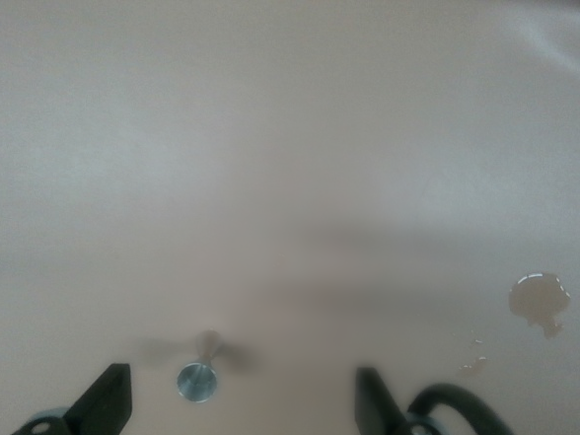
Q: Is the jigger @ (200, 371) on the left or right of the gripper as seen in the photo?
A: left
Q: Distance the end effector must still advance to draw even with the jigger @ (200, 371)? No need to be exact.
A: 29 cm
